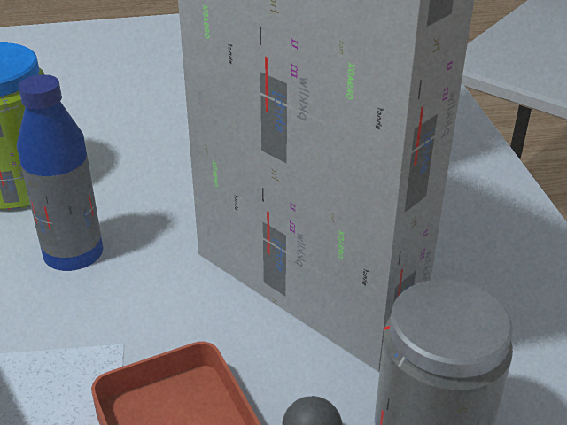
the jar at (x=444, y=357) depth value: 455 millimetres
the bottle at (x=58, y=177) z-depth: 617 millimetres
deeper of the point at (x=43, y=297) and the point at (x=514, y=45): the point at (x=514, y=45)
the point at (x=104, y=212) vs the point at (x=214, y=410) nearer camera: the point at (x=214, y=410)
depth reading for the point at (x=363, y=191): 509 millimetres
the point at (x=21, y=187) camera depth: 724 millimetres
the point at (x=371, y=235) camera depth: 523 millimetres
